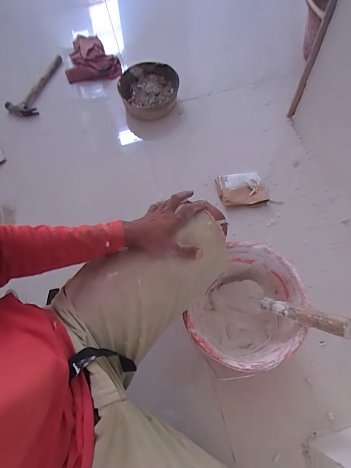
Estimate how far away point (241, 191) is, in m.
0.877
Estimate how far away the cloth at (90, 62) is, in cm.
115.0
